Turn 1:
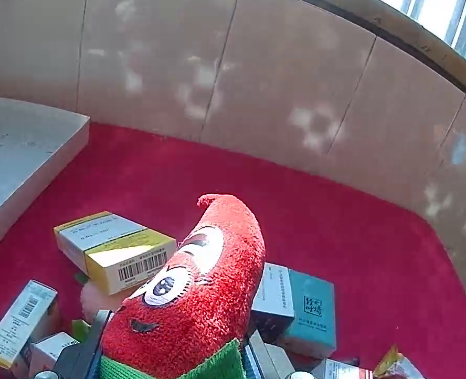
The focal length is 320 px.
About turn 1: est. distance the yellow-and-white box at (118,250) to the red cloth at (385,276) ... 32.7 centimeters
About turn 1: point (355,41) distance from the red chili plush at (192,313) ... 44.0 centimeters
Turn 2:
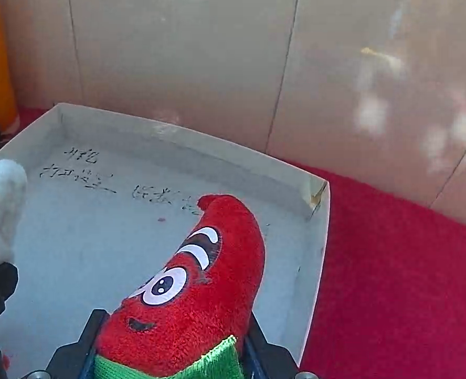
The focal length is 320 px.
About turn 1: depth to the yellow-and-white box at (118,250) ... 19.8 centimeters
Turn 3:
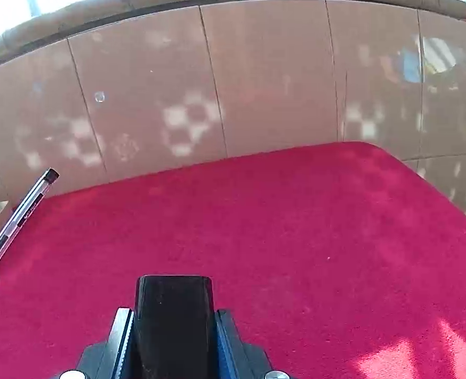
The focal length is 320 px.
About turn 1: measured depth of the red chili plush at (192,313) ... 8.8 centimeters
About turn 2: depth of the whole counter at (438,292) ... 23.4 centimeters
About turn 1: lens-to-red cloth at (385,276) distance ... 36.8 centimeters
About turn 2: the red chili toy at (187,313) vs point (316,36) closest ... The red chili toy at (187,313)
